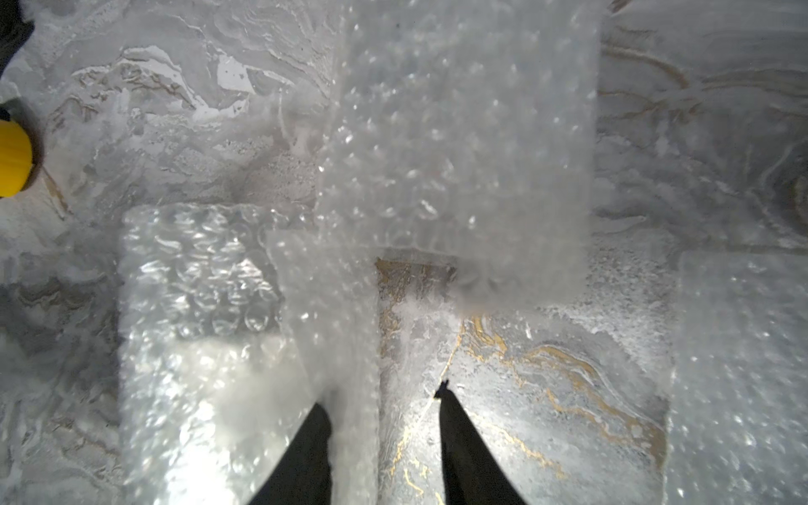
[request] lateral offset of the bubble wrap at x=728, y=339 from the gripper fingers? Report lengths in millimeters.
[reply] 158 millimeters to the right.
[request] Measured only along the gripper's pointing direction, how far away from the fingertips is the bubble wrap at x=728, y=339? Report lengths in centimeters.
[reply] 4.0 centimeters.
